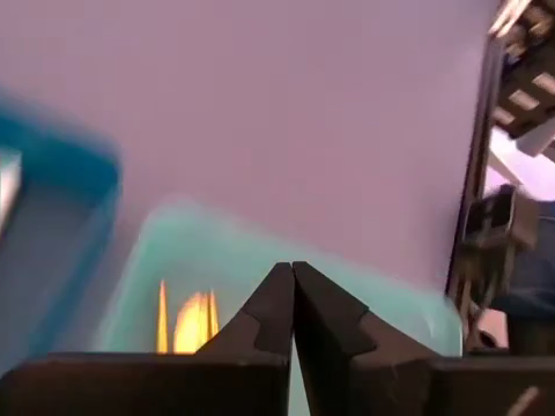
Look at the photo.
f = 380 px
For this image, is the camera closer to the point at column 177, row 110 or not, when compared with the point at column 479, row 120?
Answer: Yes
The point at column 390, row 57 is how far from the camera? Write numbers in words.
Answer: Sixteen inches
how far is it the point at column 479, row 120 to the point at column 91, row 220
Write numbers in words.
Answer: Fifteen inches
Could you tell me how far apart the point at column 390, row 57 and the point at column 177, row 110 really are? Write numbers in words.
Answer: Nine inches
